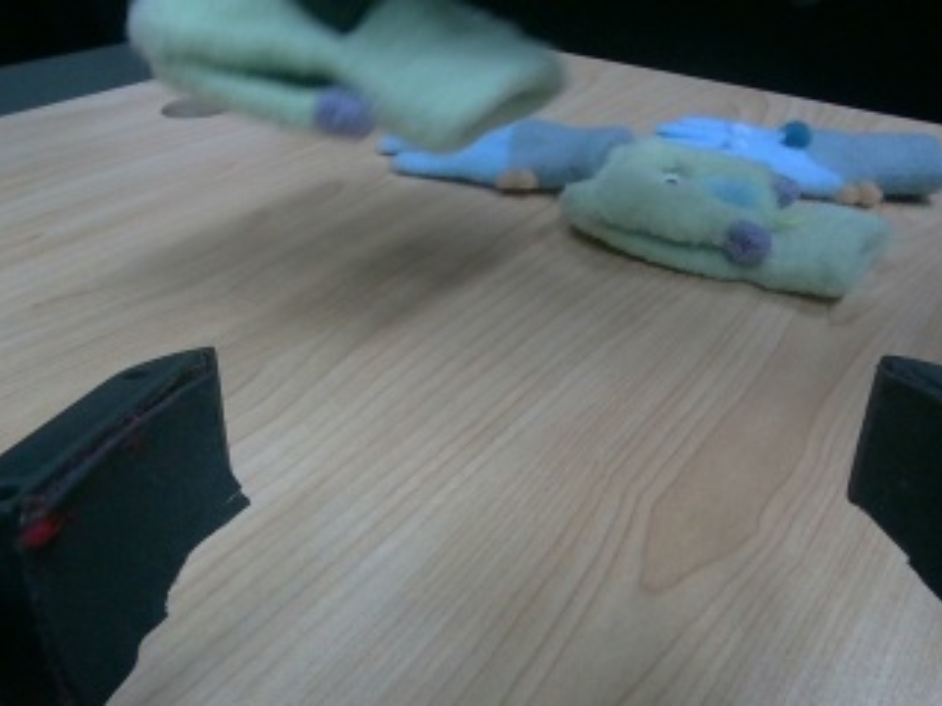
Would the test x < width / 2 evaluate to true for the green plush toy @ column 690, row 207?
no
Which direction, left or right in the image, do you nudge the green plush toy to move it nearer the blue glove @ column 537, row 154?
left
